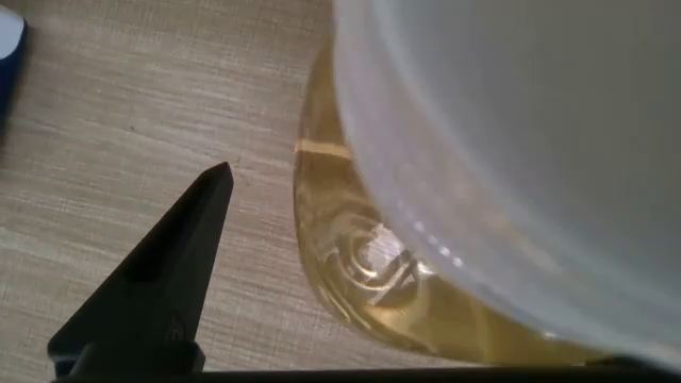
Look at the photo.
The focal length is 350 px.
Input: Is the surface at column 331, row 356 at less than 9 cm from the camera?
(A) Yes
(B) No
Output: (B)
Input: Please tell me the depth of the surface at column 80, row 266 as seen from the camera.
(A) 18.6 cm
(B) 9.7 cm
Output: (A)
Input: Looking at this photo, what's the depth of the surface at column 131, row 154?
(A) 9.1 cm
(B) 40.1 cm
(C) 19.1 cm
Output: (C)
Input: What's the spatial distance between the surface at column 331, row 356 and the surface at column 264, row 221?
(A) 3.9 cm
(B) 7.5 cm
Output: (B)
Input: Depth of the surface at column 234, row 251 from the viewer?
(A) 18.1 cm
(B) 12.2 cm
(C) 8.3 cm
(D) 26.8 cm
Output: (A)
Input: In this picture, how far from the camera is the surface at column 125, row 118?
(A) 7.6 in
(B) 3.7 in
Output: (A)
